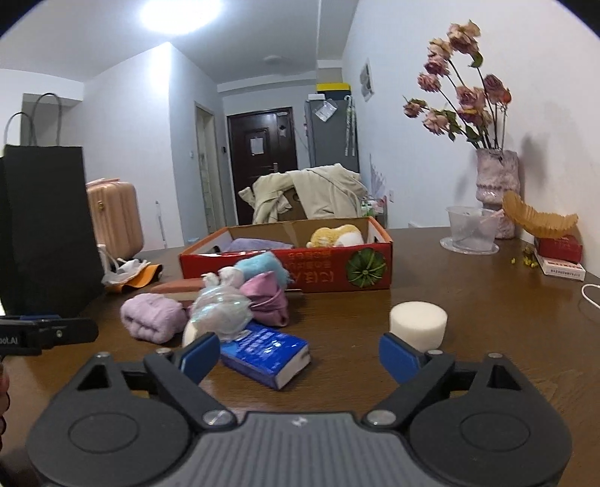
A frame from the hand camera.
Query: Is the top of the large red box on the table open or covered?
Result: The top is open.
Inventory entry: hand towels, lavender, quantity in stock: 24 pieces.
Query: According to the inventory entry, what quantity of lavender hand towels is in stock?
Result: The quantity in stock is 24 pieces.
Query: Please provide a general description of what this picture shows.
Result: The picture shows a gripper in front of a brown table that holds various household items, in a room with white walls and a dark door at the back.
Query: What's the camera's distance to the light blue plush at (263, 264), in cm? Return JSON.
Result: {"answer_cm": 34.4}
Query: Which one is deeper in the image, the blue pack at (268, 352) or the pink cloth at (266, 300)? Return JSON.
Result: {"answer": "pink cloth"}
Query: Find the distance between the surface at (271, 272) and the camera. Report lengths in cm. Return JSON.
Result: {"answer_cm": 33.0}
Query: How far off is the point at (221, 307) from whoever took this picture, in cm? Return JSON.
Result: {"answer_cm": 25.8}
